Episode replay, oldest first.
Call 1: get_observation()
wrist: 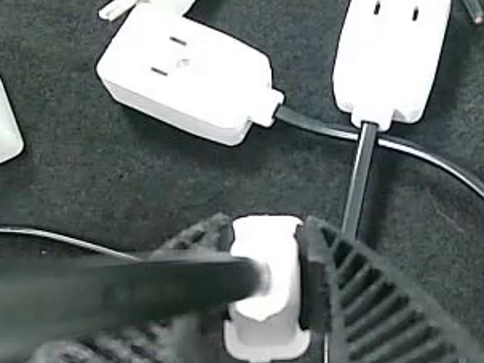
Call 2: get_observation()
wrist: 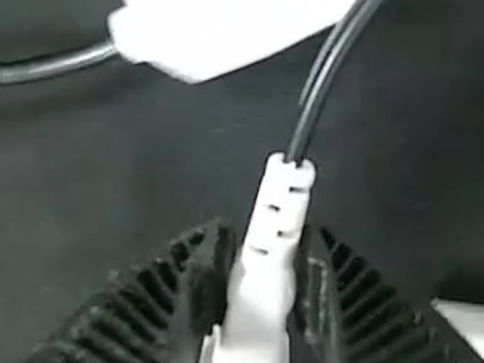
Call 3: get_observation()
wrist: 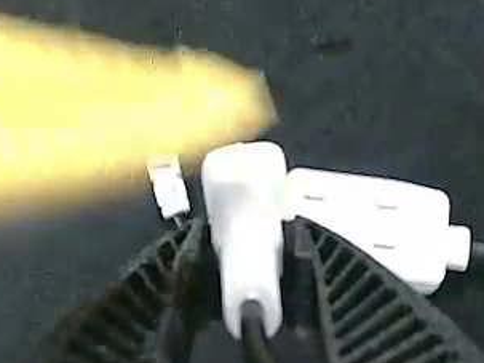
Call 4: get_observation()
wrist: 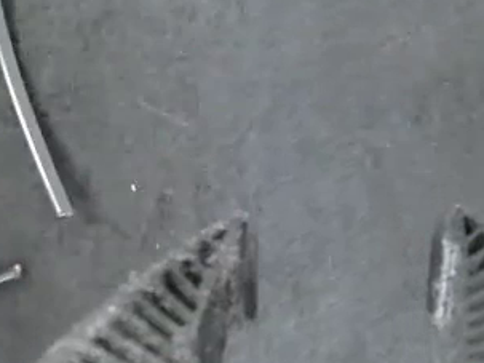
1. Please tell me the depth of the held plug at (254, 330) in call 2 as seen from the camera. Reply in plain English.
12.8cm, roughly.
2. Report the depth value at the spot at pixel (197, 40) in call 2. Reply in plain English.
14.3cm from the camera.
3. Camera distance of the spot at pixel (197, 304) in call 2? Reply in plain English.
Depth: 11.5cm.
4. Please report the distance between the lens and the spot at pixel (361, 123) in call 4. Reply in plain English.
Roughly 19.1cm.
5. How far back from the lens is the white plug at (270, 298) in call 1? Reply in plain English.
Approximately 12.3cm.
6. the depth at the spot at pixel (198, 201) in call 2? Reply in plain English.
It's 17.3cm away.
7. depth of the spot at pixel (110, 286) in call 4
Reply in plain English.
Maybe 20.9cm.
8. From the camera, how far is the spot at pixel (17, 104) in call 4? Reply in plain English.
21.0cm, roughly.
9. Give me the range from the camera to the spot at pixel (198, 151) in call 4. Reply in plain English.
The camera is 20.1cm from the spot at pixel (198, 151) in call 4.
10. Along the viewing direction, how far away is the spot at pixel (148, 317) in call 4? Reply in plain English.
10.5cm.
